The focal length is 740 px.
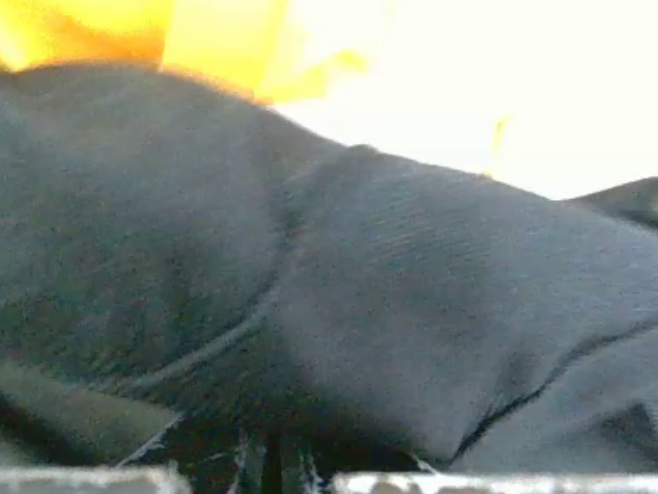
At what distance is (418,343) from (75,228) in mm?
62

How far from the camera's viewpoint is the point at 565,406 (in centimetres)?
14.2

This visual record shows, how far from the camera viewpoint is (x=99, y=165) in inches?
4.64

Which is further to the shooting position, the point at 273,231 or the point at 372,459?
the point at 273,231

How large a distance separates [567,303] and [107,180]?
8.4 centimetres

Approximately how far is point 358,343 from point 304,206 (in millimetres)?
25

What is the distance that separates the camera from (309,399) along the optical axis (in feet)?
0.339

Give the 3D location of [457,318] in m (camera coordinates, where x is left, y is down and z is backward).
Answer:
(-0.023, 0.013, -0.133)

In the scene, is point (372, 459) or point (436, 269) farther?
point (436, 269)

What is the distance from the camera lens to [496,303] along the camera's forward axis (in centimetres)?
13.4

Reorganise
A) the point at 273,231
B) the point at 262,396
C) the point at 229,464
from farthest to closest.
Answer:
the point at 273,231
the point at 262,396
the point at 229,464

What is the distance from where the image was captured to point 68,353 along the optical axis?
0.402 ft

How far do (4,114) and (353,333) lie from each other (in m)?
0.068

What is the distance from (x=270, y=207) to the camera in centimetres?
12.6

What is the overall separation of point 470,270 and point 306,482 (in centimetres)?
6.7

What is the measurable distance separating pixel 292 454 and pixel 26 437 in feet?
0.245

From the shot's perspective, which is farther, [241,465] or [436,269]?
[436,269]

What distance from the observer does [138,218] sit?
0.117 metres

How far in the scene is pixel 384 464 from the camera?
8.0 cm

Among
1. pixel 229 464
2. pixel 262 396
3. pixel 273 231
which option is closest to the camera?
pixel 229 464

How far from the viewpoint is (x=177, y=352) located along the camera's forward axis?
0.124 metres

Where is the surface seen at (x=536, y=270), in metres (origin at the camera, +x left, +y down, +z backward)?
(-0.037, 0.004, -0.135)

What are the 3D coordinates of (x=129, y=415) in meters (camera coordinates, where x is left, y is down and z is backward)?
(0.037, 0.031, -0.133)
